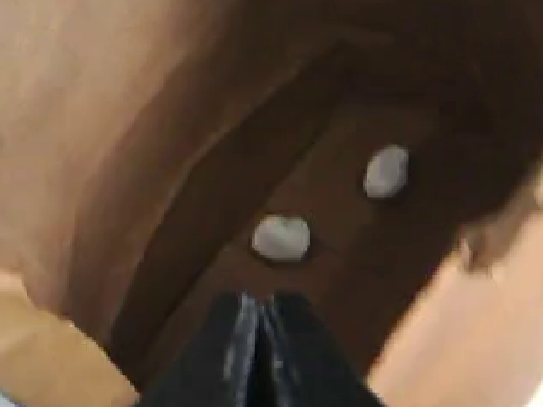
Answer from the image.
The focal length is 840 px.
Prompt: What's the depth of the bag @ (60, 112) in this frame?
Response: Around 29.4 cm

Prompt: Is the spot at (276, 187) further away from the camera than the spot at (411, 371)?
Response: Yes

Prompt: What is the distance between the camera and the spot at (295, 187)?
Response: Around 46.0 cm

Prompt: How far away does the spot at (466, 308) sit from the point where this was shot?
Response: Around 19.0 cm

